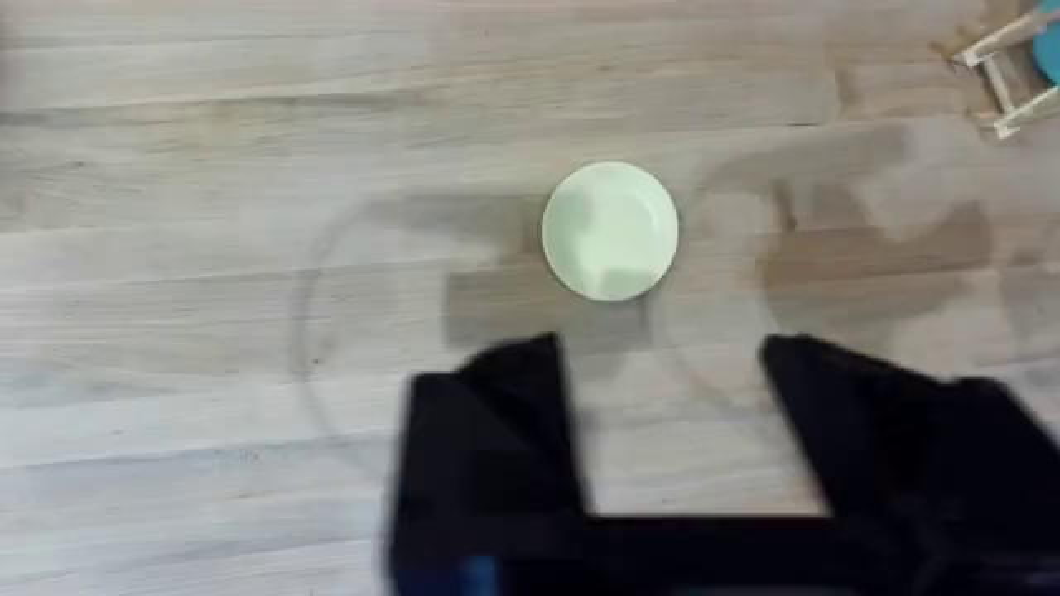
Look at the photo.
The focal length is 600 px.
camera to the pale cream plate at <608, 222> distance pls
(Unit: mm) About 503 mm
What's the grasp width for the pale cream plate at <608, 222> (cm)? About 11.4 cm
